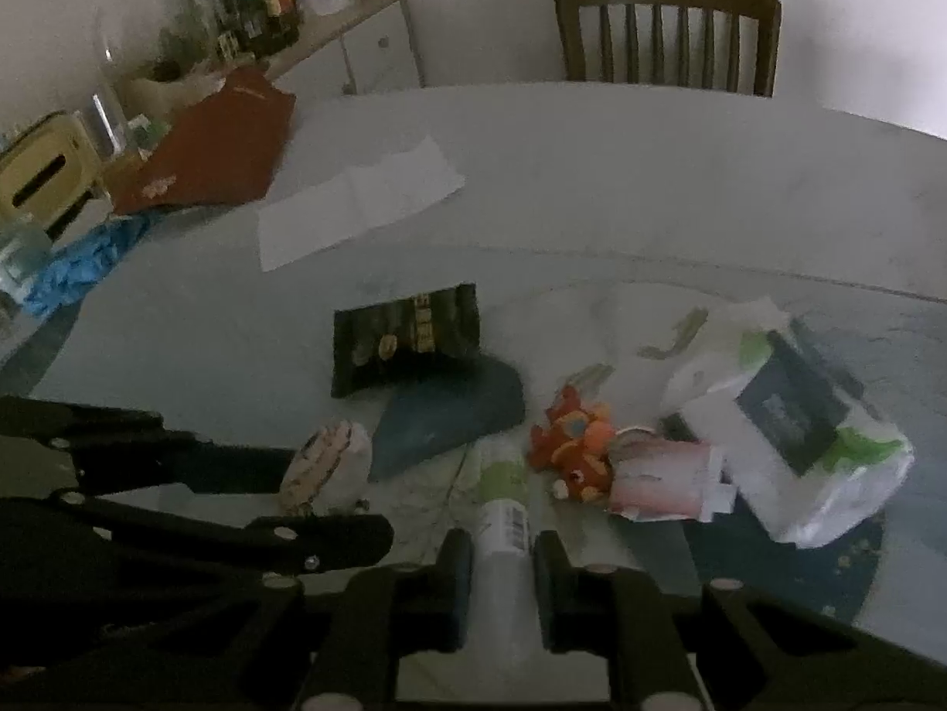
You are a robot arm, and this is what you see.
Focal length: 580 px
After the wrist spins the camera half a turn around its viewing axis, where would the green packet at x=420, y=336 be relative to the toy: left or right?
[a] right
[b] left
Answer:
a
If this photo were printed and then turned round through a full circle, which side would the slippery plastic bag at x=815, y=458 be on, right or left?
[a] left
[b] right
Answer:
b
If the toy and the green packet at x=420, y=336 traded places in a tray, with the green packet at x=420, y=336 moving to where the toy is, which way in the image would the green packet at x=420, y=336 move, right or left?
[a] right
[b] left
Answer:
a
